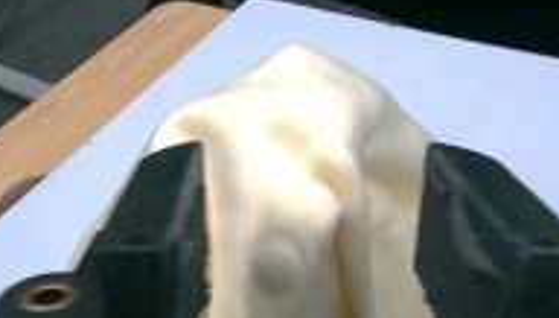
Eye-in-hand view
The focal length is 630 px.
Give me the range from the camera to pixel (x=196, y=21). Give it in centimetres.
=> 55.8 centimetres
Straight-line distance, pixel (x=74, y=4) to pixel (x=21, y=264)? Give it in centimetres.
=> 180.5 centimetres
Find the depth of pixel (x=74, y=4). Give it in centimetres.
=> 199.9 centimetres
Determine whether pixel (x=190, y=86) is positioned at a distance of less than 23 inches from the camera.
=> Yes
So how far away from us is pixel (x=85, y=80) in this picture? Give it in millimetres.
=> 511 millimetres
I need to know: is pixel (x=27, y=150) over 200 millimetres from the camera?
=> Yes
